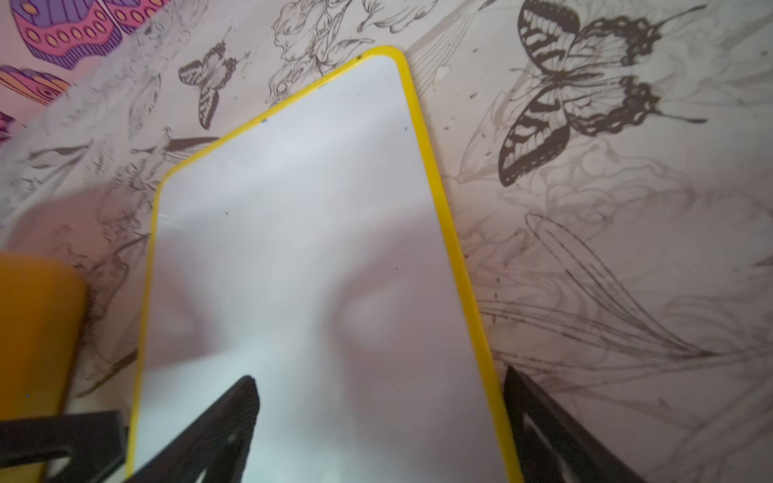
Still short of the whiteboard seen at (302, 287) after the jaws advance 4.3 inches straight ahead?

no

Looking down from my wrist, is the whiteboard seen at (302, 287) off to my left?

yes

